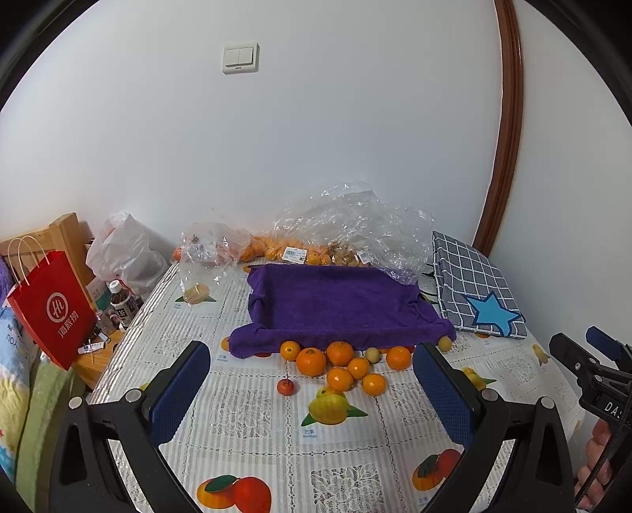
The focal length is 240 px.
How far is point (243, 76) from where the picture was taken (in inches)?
17.12

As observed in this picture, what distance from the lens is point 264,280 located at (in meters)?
0.474

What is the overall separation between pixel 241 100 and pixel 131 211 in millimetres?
481

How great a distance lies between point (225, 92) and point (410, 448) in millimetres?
789

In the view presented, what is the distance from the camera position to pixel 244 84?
1.471ft

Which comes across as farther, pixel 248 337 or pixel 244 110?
pixel 244 110

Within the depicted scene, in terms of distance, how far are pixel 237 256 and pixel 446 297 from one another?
1.607ft

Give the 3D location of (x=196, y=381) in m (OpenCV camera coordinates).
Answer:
(-0.050, 0.047, 0.089)

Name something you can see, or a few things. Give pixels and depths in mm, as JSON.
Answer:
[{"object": "purple towel", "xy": [335, 304], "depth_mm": 474}]

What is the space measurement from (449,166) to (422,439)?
69.8cm

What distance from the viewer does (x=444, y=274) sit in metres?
0.524

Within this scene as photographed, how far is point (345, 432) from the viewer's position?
0.831ft

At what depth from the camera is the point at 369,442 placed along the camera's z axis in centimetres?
24.1

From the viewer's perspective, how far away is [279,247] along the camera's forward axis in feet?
2.024

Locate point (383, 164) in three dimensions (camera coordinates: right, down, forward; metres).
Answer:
(0.192, -0.296, 0.593)

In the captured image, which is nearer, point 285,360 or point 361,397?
point 361,397

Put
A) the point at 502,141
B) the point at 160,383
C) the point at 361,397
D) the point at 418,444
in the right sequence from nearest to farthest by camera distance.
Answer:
1. the point at 160,383
2. the point at 418,444
3. the point at 361,397
4. the point at 502,141

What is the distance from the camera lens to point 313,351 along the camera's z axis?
1.076 ft
